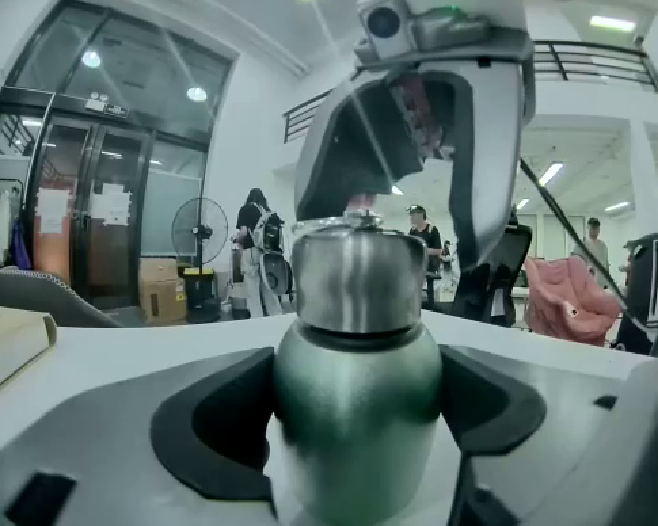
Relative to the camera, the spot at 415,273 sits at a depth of 73 millimetres.
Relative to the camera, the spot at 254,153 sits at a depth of 3176 millimetres.
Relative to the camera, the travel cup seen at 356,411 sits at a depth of 64 millimetres.
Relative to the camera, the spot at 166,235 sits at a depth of 2621 millimetres.
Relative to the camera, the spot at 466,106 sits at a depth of 55 millimetres.
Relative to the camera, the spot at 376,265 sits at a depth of 66 millimetres.
